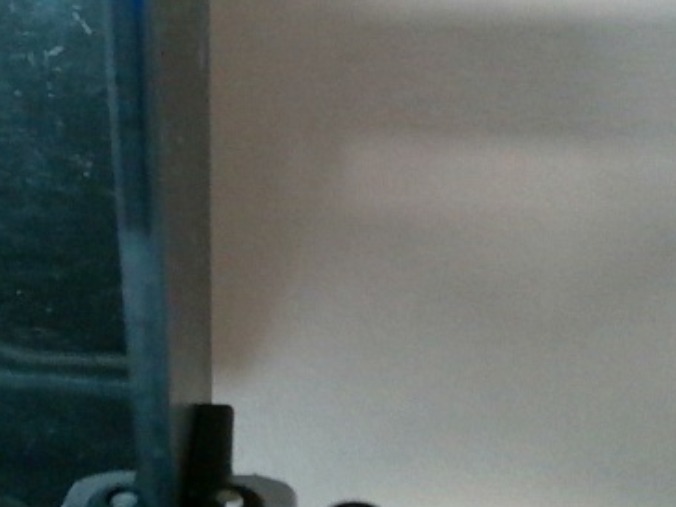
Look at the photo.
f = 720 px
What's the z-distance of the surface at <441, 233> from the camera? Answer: approx. 8.1 inches
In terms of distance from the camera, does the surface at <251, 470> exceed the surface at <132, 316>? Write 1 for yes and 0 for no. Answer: 1
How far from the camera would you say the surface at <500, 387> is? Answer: approx. 8.9 inches
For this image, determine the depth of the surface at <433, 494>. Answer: approx. 9.6 inches
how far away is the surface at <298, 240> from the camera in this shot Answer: approx. 8.2 inches
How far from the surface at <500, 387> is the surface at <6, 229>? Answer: approx. 5.8 inches
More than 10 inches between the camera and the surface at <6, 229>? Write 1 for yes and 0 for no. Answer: 0
